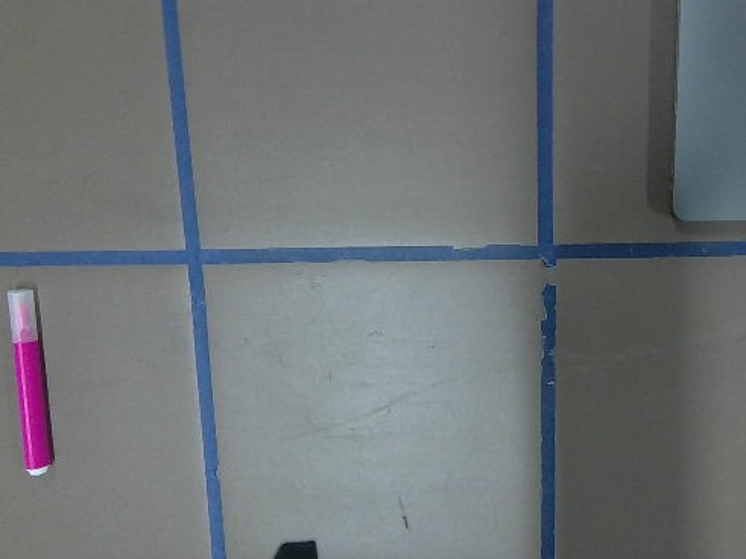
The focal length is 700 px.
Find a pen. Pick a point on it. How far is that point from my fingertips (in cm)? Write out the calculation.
Where the fingertips would meet: at (529, 552), depth ≈ 16.0 cm
Pen: at (31, 374), depth ≈ 48.6 cm
Ahead = object depth − fingertip depth = 48.6 − 16.0 = 32.6 cm
Right of the fingertips ≈ -32.1 cm
Down from the fingertips ≈ -0.4 cm
Total distance = √(ahead² + right² + down²) = √(32.6² + (-32.1)² + (-0.4)²) = 45.8 cm
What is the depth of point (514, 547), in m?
0.506
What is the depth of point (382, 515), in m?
0.504
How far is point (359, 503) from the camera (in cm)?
50.3
